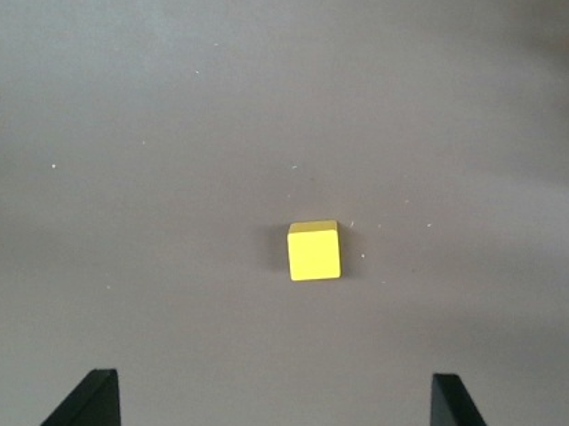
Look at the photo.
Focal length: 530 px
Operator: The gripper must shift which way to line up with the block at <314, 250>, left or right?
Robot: Right.
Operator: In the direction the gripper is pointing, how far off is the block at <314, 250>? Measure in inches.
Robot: 14.2 in.
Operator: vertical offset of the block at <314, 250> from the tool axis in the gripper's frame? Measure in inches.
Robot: Down 1.5 in.
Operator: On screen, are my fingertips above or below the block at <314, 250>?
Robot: Below.
